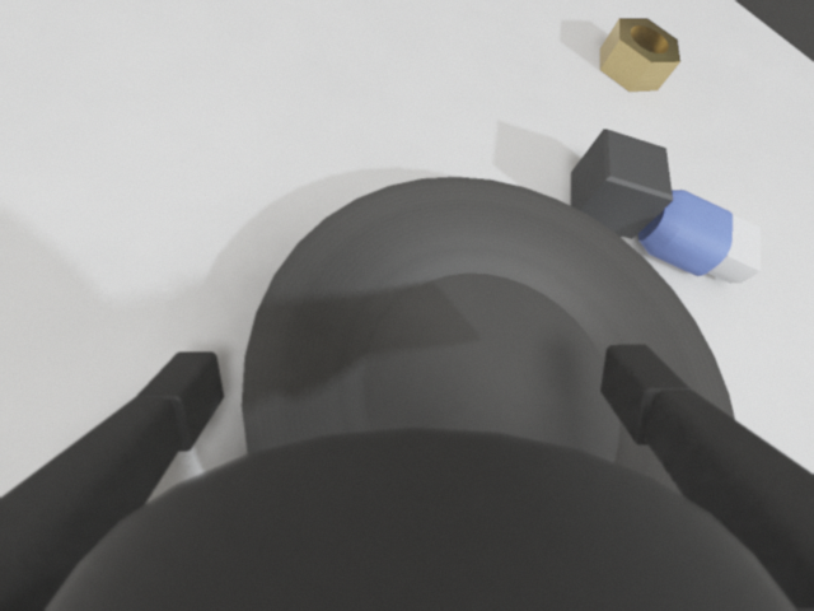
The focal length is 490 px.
Q: The nut — depth?
a) 49.6 cm
b) 23.3 cm
A: b
Q: Is the block less than 20 cm from the gripper's fingertips?
a) No
b) Yes
A: b
Q: From the wrist camera, does the plate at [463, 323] show up left or right of the gripper?
a) left
b) right
A: b
